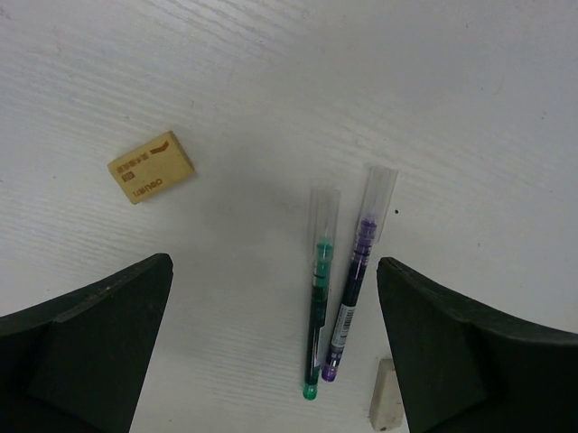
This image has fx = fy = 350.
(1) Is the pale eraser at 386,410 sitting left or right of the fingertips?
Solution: right
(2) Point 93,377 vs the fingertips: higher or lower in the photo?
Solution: lower
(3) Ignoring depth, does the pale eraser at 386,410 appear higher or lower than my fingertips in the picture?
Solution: lower
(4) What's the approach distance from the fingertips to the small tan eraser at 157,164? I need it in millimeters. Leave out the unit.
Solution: 38
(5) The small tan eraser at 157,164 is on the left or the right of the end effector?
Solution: left
